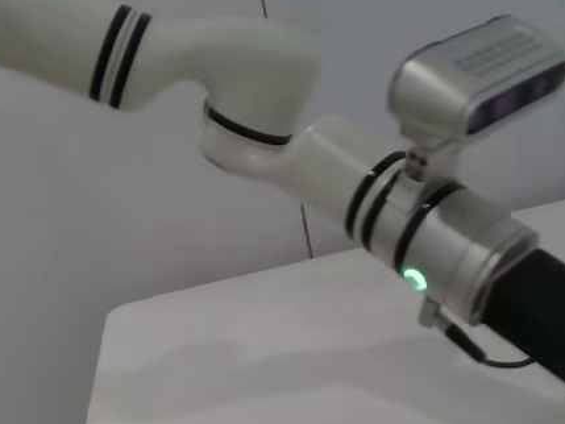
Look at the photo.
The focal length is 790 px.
Give the 3D distance separating point column 29, row 167 and point column 146, row 370. Round it. Best guess: 25 cm.
For the log: distance between point column 229, row 86 and point column 127, row 252? Round it. Close to 41 cm.
Looking at this photo, is point column 229, row 86 or point column 29, row 167 farther from where the picture was taken? The farther one is point column 29, row 167.
Need depth of point column 146, row 370 from the camera. Round it. Close to 66 cm.
What's the additional depth of point column 150, row 324 compared with point column 538, row 422? Round it. Around 25 cm deeper.
Tell me if point column 127, row 252 is farther away than point column 227, row 86. yes
